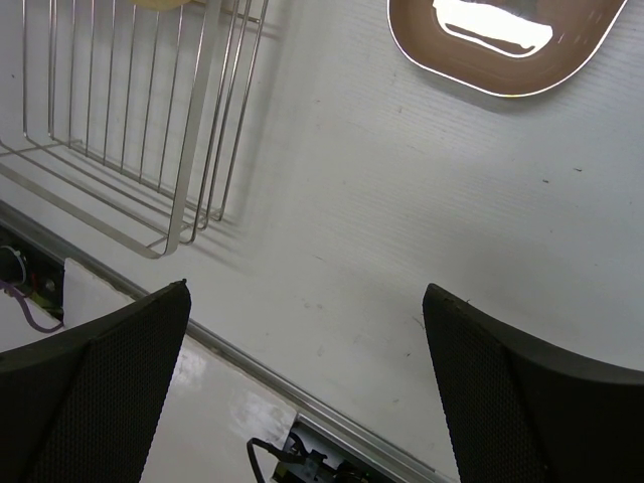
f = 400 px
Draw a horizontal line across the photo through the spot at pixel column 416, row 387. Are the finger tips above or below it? above
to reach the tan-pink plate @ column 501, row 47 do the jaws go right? yes
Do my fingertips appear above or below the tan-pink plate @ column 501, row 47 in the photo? below
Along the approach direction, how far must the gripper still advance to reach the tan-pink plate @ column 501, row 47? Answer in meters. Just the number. 0.212
